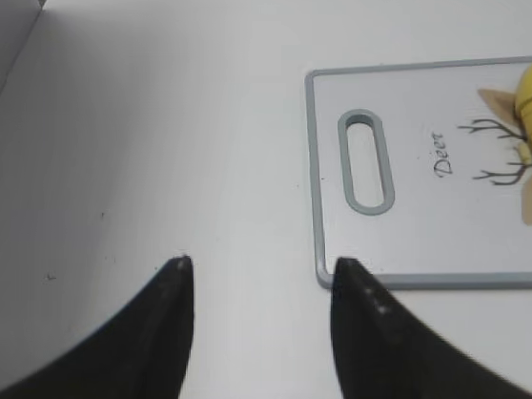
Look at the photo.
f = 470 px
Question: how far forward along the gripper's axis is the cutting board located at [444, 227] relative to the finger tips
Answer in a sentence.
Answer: In the pointing direction, the distance still to close between the jaws and the cutting board located at [444, 227] is 22.3 centimetres.

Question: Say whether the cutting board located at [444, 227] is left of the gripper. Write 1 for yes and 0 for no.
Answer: 0

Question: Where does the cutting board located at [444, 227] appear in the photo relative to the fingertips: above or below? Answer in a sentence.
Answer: In the photo, the cutting board located at [444, 227] is above the fingertips.

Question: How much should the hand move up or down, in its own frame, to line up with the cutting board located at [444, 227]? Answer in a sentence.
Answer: For the arm to point straight at the cutting board located at [444, 227], its up/down shift in gripper coordinates is 9.8 centimetres down.

